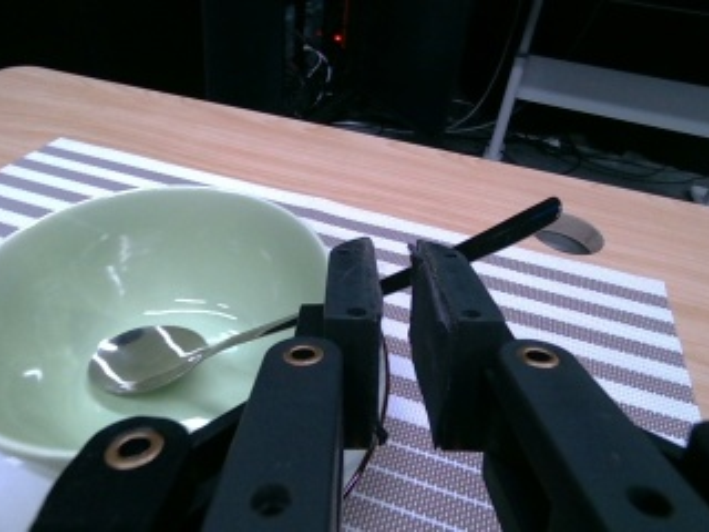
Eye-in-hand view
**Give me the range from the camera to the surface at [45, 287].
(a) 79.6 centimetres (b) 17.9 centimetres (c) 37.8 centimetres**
(b) 17.9 centimetres

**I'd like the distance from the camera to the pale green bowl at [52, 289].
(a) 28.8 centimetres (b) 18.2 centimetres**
(b) 18.2 centimetres

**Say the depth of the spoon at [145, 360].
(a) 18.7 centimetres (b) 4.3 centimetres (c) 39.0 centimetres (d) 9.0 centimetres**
(a) 18.7 centimetres

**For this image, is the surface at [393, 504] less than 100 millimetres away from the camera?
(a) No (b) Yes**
(a) No

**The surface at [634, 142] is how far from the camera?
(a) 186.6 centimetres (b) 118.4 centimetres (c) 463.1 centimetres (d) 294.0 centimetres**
(a) 186.6 centimetres

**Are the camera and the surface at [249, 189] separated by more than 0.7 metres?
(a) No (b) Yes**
(a) No

